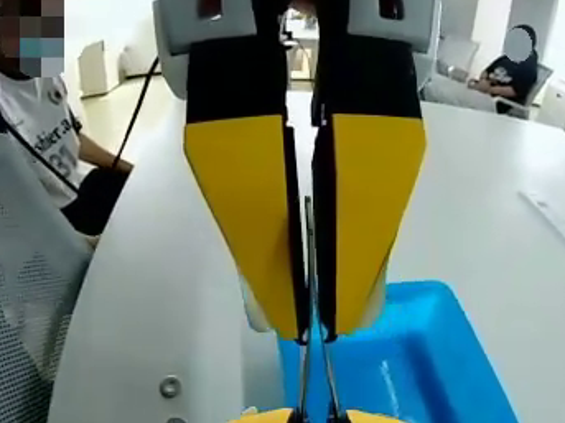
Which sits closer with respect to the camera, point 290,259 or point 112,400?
point 290,259

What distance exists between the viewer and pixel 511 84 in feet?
6.12

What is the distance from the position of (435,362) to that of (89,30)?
467.1 cm

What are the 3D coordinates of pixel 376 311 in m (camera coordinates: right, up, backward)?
(0.020, -0.022, -0.072)

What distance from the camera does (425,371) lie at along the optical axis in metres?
0.21

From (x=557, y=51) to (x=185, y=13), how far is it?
15.700 ft

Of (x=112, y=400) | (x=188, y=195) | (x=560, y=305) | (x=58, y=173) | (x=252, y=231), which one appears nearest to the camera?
(x=252, y=231)

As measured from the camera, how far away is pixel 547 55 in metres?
3.02

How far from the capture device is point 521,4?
9.079 feet

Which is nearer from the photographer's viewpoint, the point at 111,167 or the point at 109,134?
the point at 111,167

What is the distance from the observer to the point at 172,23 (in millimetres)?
76

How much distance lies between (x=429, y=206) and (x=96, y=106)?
3812 mm

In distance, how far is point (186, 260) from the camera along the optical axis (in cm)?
31.2

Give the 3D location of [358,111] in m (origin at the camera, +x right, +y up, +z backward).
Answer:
(0.015, 0.022, -0.071)

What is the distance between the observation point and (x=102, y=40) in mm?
3280

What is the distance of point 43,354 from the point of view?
0.22 m

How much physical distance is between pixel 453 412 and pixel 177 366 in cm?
19.3

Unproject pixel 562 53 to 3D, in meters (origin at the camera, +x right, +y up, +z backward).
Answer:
(3.280, 2.111, -2.910)

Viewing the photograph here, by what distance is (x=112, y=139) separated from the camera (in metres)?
2.44

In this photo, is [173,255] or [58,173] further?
[58,173]

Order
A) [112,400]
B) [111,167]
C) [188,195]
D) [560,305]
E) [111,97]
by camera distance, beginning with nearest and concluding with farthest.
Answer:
1. [112,400]
2. [560,305]
3. [188,195]
4. [111,167]
5. [111,97]

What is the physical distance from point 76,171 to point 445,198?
88.4cm

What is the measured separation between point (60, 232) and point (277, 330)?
0.31 m
